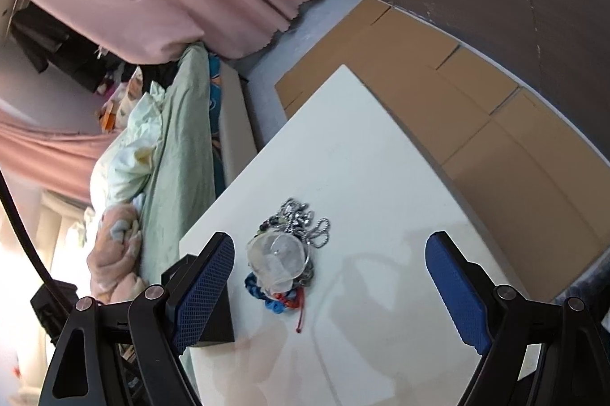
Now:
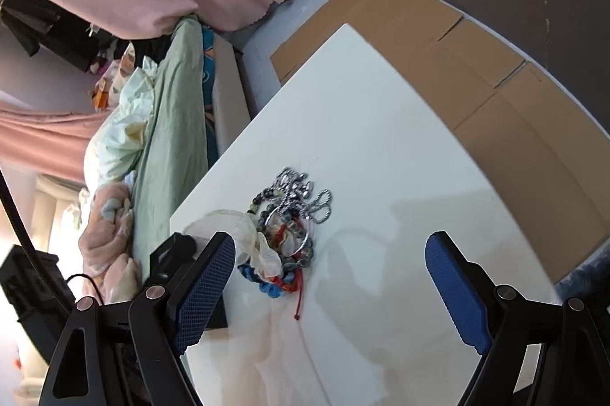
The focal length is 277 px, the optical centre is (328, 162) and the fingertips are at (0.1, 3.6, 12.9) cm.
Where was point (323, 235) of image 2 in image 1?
[322, 258]
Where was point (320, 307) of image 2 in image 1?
[320, 322]
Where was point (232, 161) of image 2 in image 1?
[239, 189]
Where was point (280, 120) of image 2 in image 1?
[285, 153]
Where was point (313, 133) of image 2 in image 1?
[315, 166]
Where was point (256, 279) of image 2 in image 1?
[262, 296]
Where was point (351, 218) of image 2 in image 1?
[350, 243]
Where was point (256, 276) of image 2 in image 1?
[262, 294]
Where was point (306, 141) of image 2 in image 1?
[309, 174]
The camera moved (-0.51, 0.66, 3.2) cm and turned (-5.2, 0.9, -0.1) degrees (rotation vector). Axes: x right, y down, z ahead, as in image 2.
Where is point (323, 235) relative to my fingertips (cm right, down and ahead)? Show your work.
Same point in image 1: (322, 258)
Lens distortion: small
Corrected for the turn = (322, 258) rotated by (5.2, -0.9, 0.1) degrees = (318, 231)
Shift in x = 318 - 323 = -5 px, too small to triangulate
Depth by eye ≈ 22.6 cm
Right of the camera = (x - centre x) * depth / focal length = (323 - 328) * 22.6 / 277 = -0.4 cm
Down from the camera = (y - centre y) * depth / focal length = (235 - 162) * 22.6 / 277 = 6.0 cm
Offset = (right, down, depth) - fingertips = (-0.4, 6.0, 22.6) - (0.1, 3.6, 12.9) = (-0.5, 2.4, 9.7) cm
If I closed now, would that point be between the fingertips? no
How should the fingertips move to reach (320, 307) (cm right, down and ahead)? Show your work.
Same point in image 1: (320, 322)
Lens distortion: too large to triangulate
Depth by eye ≈ 20.3 cm
Right of the camera ≈ -0.7 cm
Down from the camera ≈ 11.9 cm
Offset = (right, down, depth) - fingertips = (-0.7, 11.9, 20.3) - (0.1, 3.6, 12.9) = (-0.8, 8.3, 7.4) cm
If I closed now, would that point be between the fingertips? no
